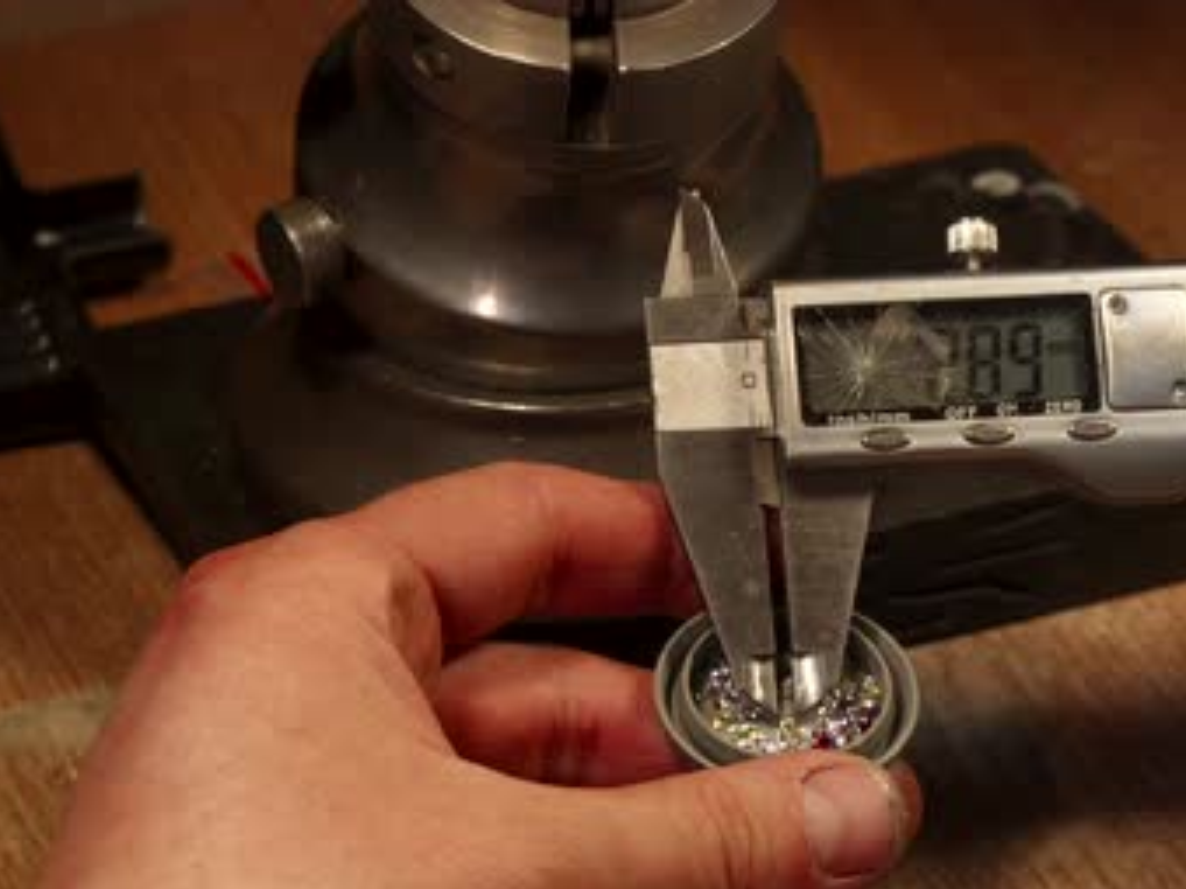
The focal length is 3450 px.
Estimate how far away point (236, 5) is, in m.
0.744
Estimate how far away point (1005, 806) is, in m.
0.568
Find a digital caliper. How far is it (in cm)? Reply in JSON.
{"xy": [984, 404], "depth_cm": 50.6}
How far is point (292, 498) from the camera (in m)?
0.576
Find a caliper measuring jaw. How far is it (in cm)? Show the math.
Position in the image: (746, 481)
Edge pixels: (683, 194), (813, 705)
Apparent size = sqrt((813 - 683)^2 + (705 - 194)^2) = 527 px
Actual size ≈ 7.8 cm
Distance from the camera = focal length * actual size / apparent size = 3450 * 7.8 / 527 = 51.1 cm
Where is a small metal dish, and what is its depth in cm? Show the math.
Position in the image: (767, 733)
Edge pixels: (655, 701), (918, 705)
Apparent size = sqrt((918 - 655)^2 + (705 - 701)^2) = 263 px
Actual size ≈ 3.9 cm
Distance from the camera = focal length * actual size / apparent size = 3450 * 3.9 / 263 = 51.2 cm
